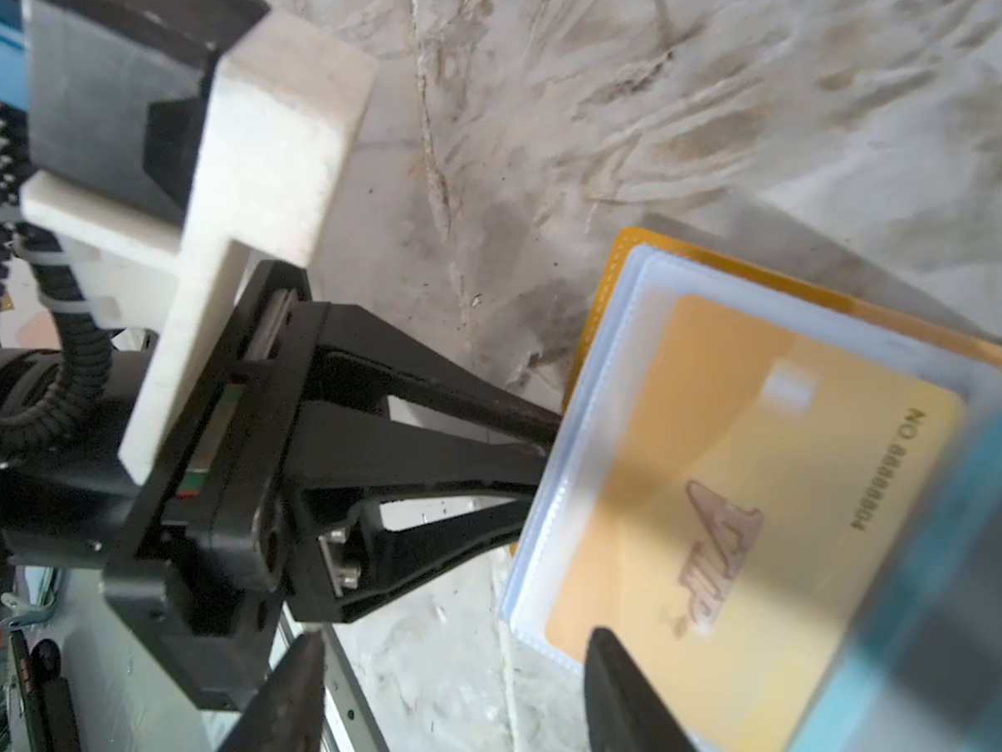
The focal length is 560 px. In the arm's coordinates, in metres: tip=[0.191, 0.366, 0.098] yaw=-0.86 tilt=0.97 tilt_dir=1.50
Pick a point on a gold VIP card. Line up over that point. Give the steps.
Gold VIP card: pixel (784, 441)
Where the gripper would land: (606, 598)
Error right in the picture ≈ 0.038 m
Error up in the picture ≈ 0.033 m
Picture right, in the arm's axes = (cos(yaw), sin(yaw)) = (cos(-0.86), sin(-0.86)) = (0.652, -0.758)
Picture up, in the arm's axes = (-sin(yaw), cos(yaw)) = (0.758, 0.652)
Move = error right · picture right + error up · picture up = 0.038 · (0.652, -0.758) + 0.033 · (0.758, 0.652) = (0.050, -0.007) m
Target = tip + move = (0.191, 0.366) + (0.050, -0.007) = (0.241, 0.359) m
Length of the move = √(0.050² + (-0.007)²) = 0.050 m
Lined up to begin with (within 0.02 m)? 0.050 ≥ 0.02, so no
